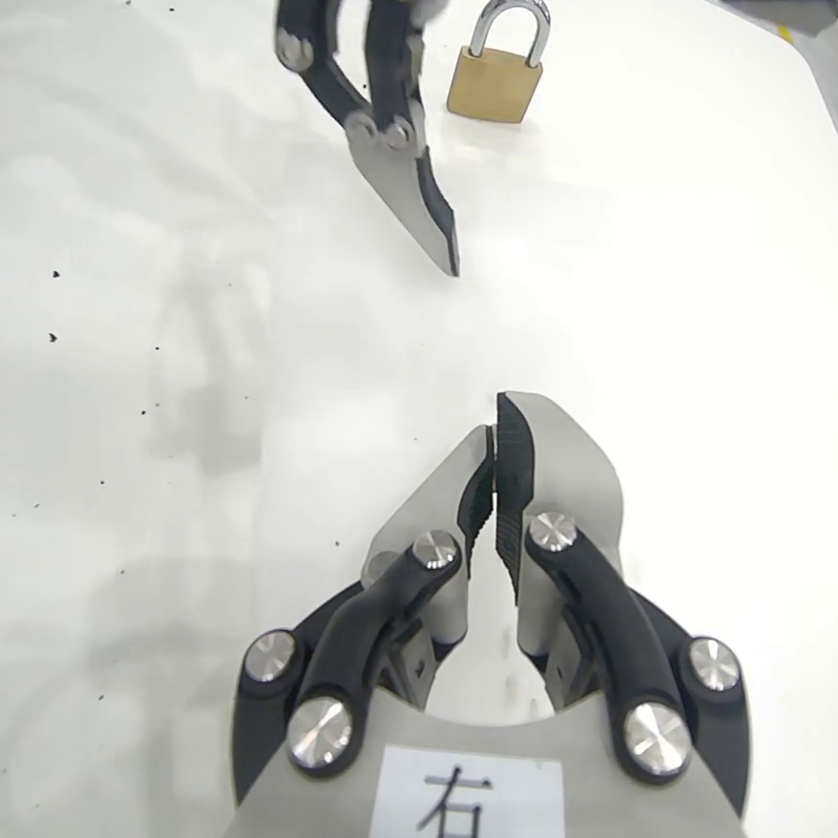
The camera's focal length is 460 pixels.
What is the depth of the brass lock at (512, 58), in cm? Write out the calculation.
Physical size ≈ 4.1 cm
Endpoints: (465, 45), (541, 66)
Size in pixels = √((541 − 465)² + (66 − 45)²) = 79 px
Depth = focal length × physical size / size in pixels = 460 × 4.1 / 79 = 23.9 cm
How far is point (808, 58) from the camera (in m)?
2.132
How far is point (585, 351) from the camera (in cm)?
22.8
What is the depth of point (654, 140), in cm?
30.0
